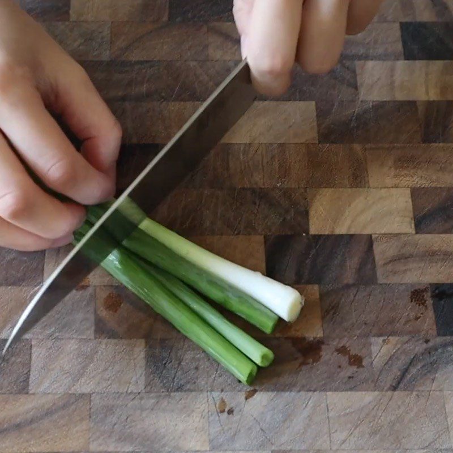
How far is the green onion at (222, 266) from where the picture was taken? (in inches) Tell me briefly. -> Somewhere near 14.0 inches.
